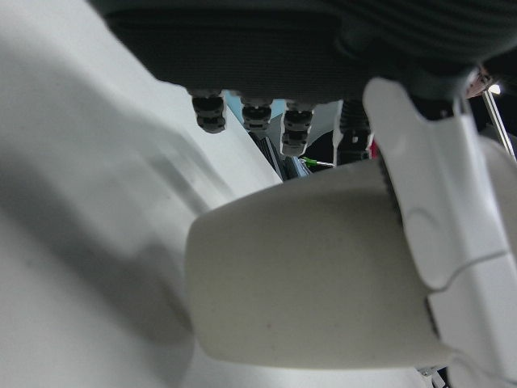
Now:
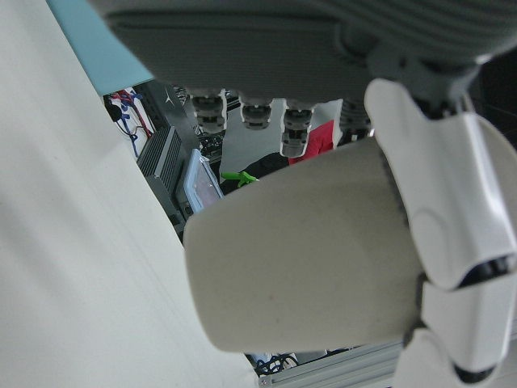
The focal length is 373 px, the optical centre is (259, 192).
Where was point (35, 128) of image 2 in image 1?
[251, 180]
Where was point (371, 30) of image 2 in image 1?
on the gripper
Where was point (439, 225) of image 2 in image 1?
moved
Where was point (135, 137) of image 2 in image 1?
hidden
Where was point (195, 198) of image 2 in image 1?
hidden
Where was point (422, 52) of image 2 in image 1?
on the gripper
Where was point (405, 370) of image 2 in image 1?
out of view
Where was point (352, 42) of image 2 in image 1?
on the gripper
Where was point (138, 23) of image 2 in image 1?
on the gripper
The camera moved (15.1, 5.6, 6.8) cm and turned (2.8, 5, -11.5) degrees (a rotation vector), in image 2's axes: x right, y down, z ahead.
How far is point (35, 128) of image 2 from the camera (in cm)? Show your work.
In image 1: (251, 180)
Lens distortion: small
Without the rotation = (251, 180) rotated by (-2.8, -5, 11.5) degrees = (219, 193)
Shift in x = 219 - 35 = 184 px
Pixels from centre = 219 - 259 = -40 px
Depth = (focal length · move right - pixels from centre · move ahead) / shift = (373 · 15.1 - (-40) · 6.8) / 184 = (5632.3 - (-272)) / 184 = 5904.3 / 184 = 32.1 cm
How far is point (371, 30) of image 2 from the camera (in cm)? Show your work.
In image 1: it moves with the camera, so can't triangulate
Estimated depth ≈ 6.5 cm
